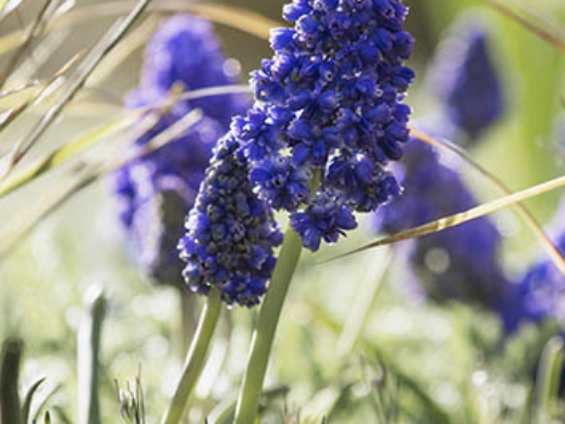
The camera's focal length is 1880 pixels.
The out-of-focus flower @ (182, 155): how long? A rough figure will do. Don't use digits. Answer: six centimetres
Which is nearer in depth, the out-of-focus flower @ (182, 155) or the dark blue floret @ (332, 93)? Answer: the dark blue floret
